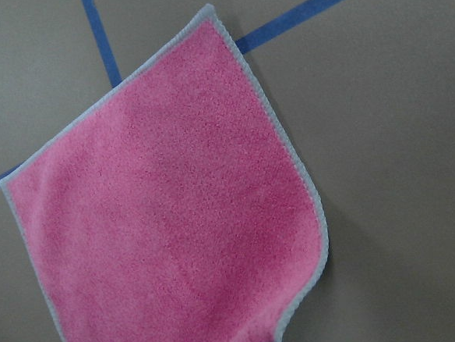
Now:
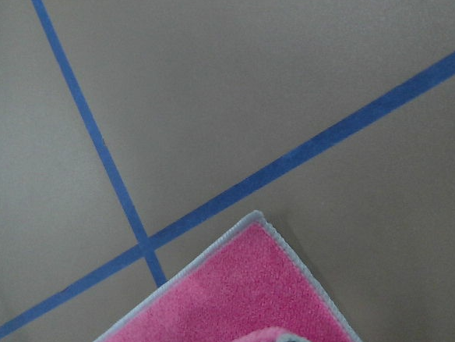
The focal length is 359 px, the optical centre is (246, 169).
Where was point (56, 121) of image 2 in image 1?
out of view
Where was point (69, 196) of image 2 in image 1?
[53, 59]
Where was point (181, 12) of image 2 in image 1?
out of view
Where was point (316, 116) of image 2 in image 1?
out of view
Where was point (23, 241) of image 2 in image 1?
[2, 105]
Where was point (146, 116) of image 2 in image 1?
out of view
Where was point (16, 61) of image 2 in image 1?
out of view
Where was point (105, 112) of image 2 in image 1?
out of view
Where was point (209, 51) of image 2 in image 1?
out of view
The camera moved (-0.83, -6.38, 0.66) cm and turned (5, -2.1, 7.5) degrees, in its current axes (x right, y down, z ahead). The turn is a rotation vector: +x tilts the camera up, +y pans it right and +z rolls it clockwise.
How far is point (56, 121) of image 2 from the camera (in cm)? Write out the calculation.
In image 1: out of view, so can't triangulate
Estimated depth: about 29.5 cm
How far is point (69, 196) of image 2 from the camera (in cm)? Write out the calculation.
In image 1: (53, 59)
Lens distortion: small
Corrected for the turn = (53, 59) rotated by (-5, 2.1, -7.5) degrees = (63, 118)
Shift in y = 118 - 196 = -78 px
Pixels from centre = 118 - 169 = -51 px
Depth = (focal length * move down - pixels from centre * move ahead) / shift = (359 * (-6.38) - (-51) * 0.66) / (-78) = (-2290.42 - (-33.66)) / (-78) = -2256.76 / (-78) = 28.9 cm
